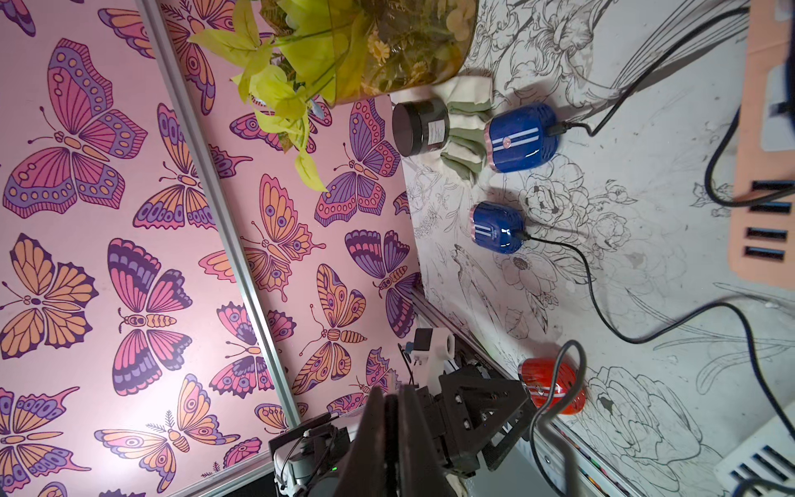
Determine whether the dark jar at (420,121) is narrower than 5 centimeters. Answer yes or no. No.
